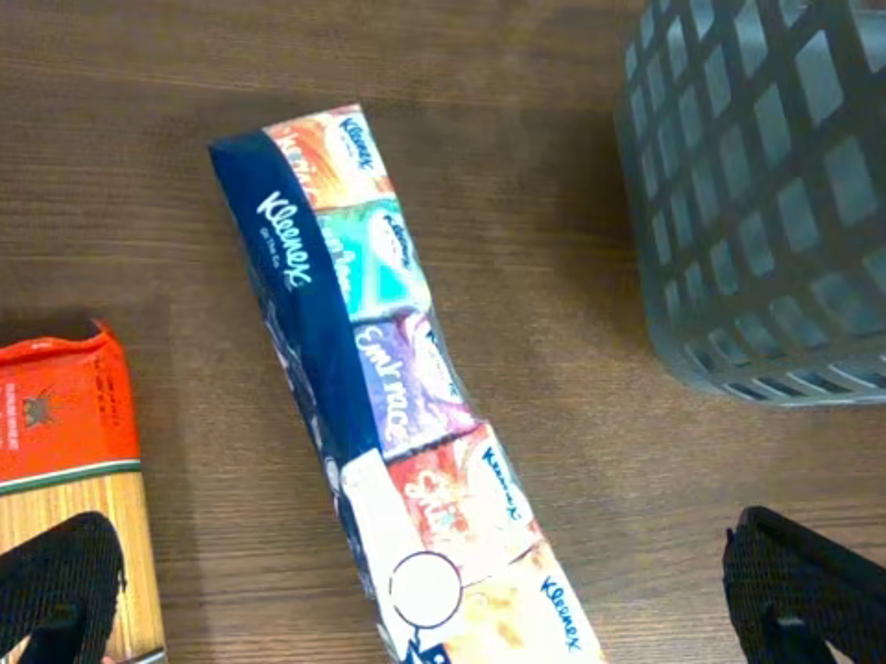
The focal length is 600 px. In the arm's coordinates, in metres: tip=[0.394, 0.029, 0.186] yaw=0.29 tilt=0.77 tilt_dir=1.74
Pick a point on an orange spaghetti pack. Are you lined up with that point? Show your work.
Orange spaghetti pack: at (11, 443)
Where the gripper would land, going straight down: (390, 530)
Gap right in the picture: about -0.152 m
Gap up in the picture: about 0.031 m
Picture right, in the arm's axes = (cos(yaw), sin(yaw)) = (cos(0.29), sin(0.29)) = (0.958, 0.286)
Picture up, in the arm's axes = (-sin(yaw), cos(yaw)) = (-0.286, 0.958)
Move = gap right * picture right + gap up * picture up = -0.152 * (0.958, 0.286) + 0.031 * (-0.286, 0.958) = (-0.154, -0.014) m
New position = tip + move = (0.394, 0.029) + (-0.154, -0.014) = (0.240, 0.015) m
Distance to move = sqrt((-0.154)^2 + (-0.014)^2) = 0.155 m
Lined up (within 0.02 m)? 0.155 >= 0.02, so no
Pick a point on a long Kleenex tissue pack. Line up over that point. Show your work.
Long Kleenex tissue pack: at (381, 386)
Where the gripper would land, going straight down: (390, 530)
Gap right in the picture: about -0.006 m
Gap up in the picture: about 0.054 m
Picture right, in the arm's axes = (cos(yaw), sin(yaw)) = (cos(0.29), sin(0.29)) = (0.958, 0.286)
Picture up, in the arm's axes = (-sin(yaw), cos(yaw)) = (-0.286, 0.958)
Move = gap right * picture right + gap up * picture up = -0.006 * (0.958, 0.286) + 0.054 * (-0.286, 0.958) = (-0.021, 0.050) m
New position = tip + move = (0.394, 0.029) + (-0.021, 0.050) = (0.373, 0.079) m
Distance to move = sqrt((-0.021)^2 + 0.050^2) = 0.054 m
Lined up to begin with (within 0.02 m)? 0.054 >= 0.02, so no
